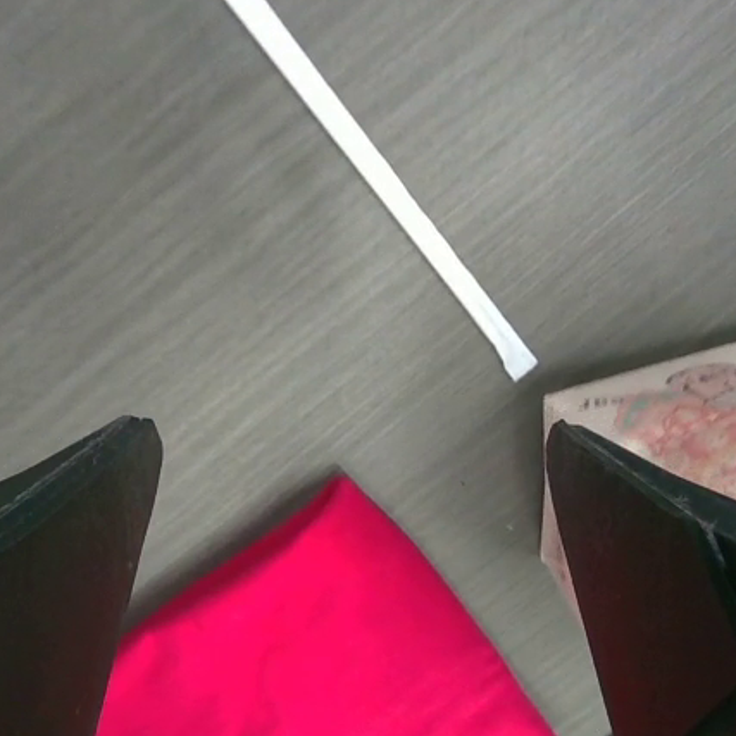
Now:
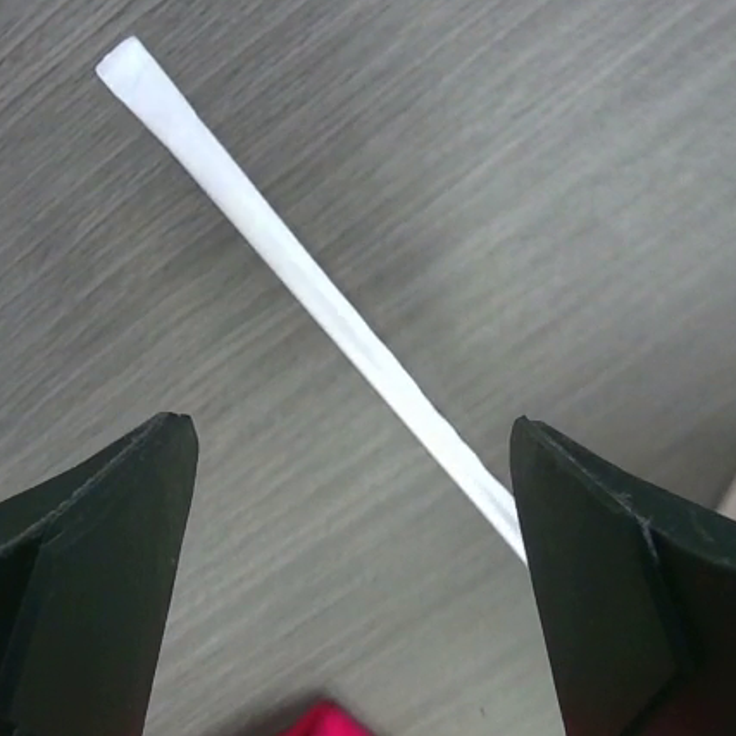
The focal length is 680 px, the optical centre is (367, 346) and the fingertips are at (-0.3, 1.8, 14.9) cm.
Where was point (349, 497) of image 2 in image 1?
[356, 288]
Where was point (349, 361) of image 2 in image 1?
[356, 174]
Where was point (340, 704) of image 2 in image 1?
[351, 477]
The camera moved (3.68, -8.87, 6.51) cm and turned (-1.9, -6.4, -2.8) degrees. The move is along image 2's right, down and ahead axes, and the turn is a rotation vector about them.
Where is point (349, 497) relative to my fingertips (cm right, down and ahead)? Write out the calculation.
Match in image 1: (356, 288)
Lens distortion: small
With the camera's turn undone = (356, 288) rotated by (1.9, 6.4, 2.8) degrees = (436, 266)
Parallax in y = 266 − 497 = -231 px
Pixels from centre = 266 − 346 = -80 px
Depth = (focal length × move down − pixels from centre × move ahead) ÷ parallax = (680 × (-8.87) − (-80) × 6.51) ÷ (-231) = (-6031.6 − (-520.8)) ÷ (-231) = -5510.8 ÷ (-231) = 23.9 cm
Right of the camera = (x − centre x) × depth ÷ focal length = (349 − 367) × 23.9 ÷ 680 = -0.6 cm
Down from the camera = (y − centre y) × depth ÷ focal length = (497 − 346) × 23.9 ÷ 680 = 5.3 cm
Offset = (right, down, depth) − fingertips = (-0.6, 5.3, 23.9) − (-0.3, 1.8, 14.9) = (-0.3, 3.5, 9.0) cm
Between the fingers? no
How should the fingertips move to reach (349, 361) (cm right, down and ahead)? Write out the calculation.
Match in image 1: (356, 174)
Lens distortion: small
With the camera's turn undone = (356, 174) rotated by (1.9, 6.4, 2.8) degrees = (441, 150)
Parallax in y = 150 − 361 = -211 px
Pixels from centre = 150 − 346 = -196 px
Depth = (focal length × move down − pixels from centre × move ahead) ÷ parallax = (680 × (-8.87) − (-196) × 6.51) ÷ (-211) = (-6031.6 − (-1275.96)) ÷ (-211) = -4755.64 ÷ (-211) = 22.5 cm
Right of the camera = (x − centre x) × depth ÷ focal length = (349 − 367) × 22.5 ÷ 680 = -0.6 cm
Down from the camera = (y − centre y) × depth ÷ focal length = (361 − 346) × 22.5 ÷ 680 = 0.5 cm
Offset = (right, down, depth) − fingertips = (-0.6, 0.5, 22.5) − (-0.3, 1.8, 14.9) = (-0.3, -1.3, 7.6) cm
Between the fingers? no
